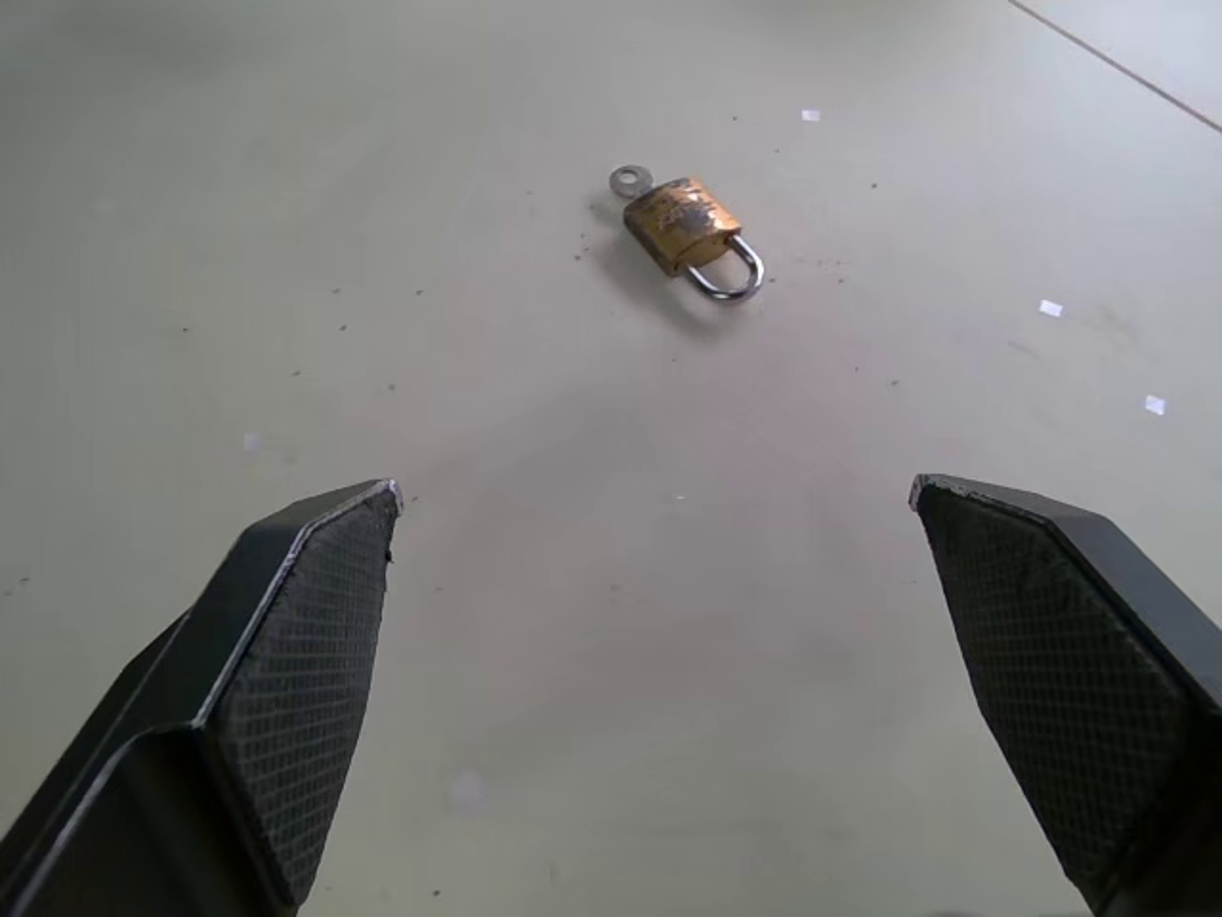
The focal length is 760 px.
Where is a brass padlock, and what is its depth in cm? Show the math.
Pixel: (680, 224)
Opposite edges: (656, 260), (716, 201)
Span in pixels = sqrt((716 - 656)^2 + (260 - 201)^2) = 84 px
True span: about 2.4 cm
Distance = focal length * true span / span in pixels = 760 * 2.4 / 84 = 21.7 cm
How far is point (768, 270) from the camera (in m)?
0.207
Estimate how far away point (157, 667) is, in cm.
6.1
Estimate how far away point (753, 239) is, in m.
0.213
